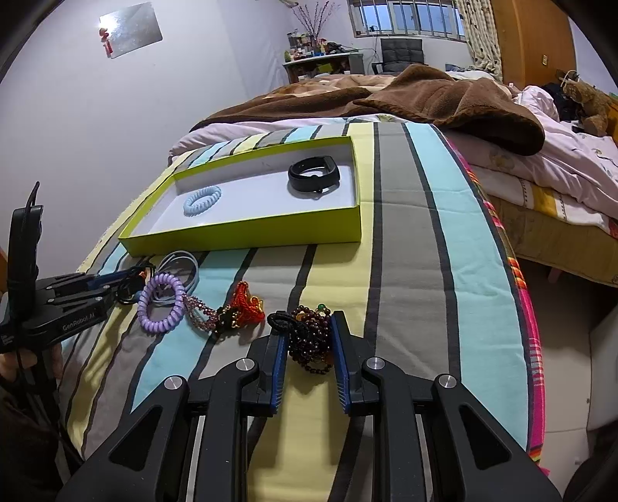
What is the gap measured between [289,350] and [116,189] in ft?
4.728

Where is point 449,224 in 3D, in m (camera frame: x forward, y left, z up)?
(0.172, -0.119, 0.030)

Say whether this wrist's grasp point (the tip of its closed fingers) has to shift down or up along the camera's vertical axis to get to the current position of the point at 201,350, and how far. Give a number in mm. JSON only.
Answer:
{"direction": "down", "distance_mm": 27}

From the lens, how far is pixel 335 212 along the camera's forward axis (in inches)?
6.50

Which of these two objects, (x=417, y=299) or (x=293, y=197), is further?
(x=293, y=197)

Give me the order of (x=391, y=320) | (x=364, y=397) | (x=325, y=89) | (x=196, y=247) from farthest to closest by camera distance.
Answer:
(x=325, y=89), (x=196, y=247), (x=391, y=320), (x=364, y=397)

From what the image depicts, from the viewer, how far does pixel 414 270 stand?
154 millimetres

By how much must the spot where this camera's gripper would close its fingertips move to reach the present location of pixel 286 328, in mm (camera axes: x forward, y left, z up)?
(-22, 11, 5)

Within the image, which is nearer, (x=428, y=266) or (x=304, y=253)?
(x=428, y=266)

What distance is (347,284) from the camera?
161 mm

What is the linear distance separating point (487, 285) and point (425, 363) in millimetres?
72

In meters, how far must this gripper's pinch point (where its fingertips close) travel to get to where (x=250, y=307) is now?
0.040

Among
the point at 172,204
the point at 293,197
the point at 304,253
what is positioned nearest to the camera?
the point at 304,253

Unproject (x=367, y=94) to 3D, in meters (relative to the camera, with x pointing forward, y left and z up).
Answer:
(0.651, -0.205, 0.563)

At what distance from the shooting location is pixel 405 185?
22.3 centimetres

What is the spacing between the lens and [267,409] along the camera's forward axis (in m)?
0.065

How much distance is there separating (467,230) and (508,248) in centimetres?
3.9

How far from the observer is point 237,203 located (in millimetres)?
260

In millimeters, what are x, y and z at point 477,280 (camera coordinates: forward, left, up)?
(132, -117, -14)

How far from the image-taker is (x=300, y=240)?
19.0cm

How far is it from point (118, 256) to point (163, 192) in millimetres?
117

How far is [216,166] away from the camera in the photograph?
30.6 centimetres

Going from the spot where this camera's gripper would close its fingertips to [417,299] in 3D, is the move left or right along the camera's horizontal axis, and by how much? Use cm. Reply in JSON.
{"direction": "right", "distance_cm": 6.9}

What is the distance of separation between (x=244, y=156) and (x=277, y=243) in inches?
6.67

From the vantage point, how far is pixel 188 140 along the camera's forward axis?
68.9 cm

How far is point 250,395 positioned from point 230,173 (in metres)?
0.309

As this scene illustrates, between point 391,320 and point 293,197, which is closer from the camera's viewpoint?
point 391,320
